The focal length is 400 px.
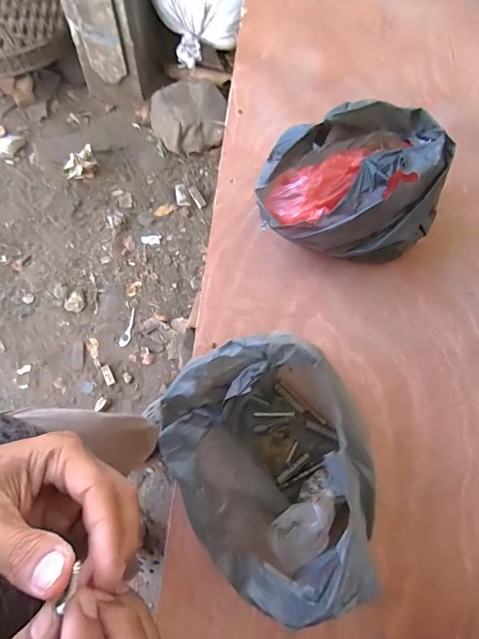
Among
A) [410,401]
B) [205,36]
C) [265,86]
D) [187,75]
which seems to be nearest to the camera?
[410,401]

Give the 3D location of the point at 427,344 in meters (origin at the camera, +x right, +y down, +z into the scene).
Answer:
(0.209, 0.027, 0.448)

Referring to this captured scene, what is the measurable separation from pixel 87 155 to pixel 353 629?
1943 mm

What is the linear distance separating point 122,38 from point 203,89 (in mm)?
397

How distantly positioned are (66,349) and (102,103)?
1321mm

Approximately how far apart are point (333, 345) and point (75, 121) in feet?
6.850

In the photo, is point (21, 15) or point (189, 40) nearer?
point (189, 40)

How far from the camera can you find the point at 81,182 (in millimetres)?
1899

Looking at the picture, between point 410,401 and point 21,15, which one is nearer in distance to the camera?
point 410,401

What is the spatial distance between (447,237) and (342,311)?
16.5 cm

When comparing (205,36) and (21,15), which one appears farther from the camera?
(21,15)

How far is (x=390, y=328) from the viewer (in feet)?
1.485

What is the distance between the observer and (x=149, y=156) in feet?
6.411

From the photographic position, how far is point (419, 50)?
62.0 cm

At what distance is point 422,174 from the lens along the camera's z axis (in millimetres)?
384

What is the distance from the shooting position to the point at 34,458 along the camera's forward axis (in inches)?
8.82

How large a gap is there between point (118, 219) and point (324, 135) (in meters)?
1.538

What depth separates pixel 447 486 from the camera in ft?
1.302

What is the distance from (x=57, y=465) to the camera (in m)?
0.223

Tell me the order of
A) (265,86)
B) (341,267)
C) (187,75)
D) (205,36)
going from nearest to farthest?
1. (341,267)
2. (265,86)
3. (205,36)
4. (187,75)

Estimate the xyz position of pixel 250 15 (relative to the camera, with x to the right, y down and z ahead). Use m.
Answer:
(0.018, -0.477, 0.632)

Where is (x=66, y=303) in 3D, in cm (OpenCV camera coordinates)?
(-69.6, -6.6, 162.7)

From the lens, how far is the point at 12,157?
1962 mm
